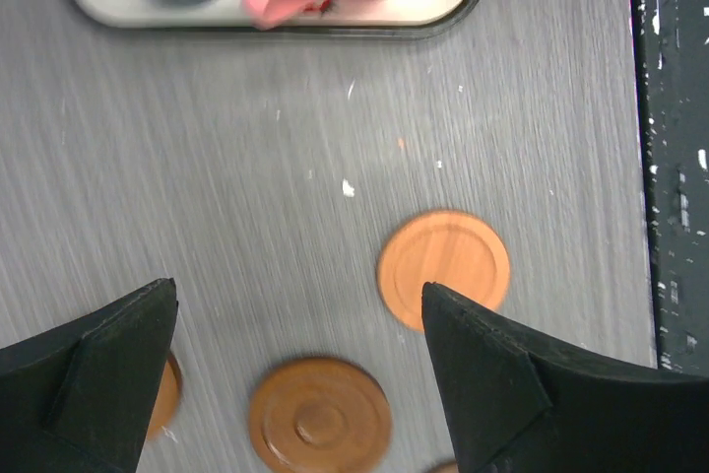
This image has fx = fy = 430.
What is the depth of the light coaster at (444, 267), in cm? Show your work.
Physical size ≈ 8.9 cm
Edges: (377, 284), (505, 248)
Size in pixels = √((505 − 377)² + (284 − 248)²) = 133 px
Distance = focal length × physical size ÷ size in pixels = 430 × 8.9 ÷ 133 = 28.8 cm
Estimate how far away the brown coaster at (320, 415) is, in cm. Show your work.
Physical size ≈ 10.7 cm
Edges: (248, 414), (391, 414)
Size in pixels = 391 − 248 = 143 px
Distance = focal length × physical size ÷ size in pixels = 430 × 10.7 ÷ 143 = 32.2 cm
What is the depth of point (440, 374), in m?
0.130
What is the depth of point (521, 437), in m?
0.082
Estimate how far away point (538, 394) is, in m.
0.076
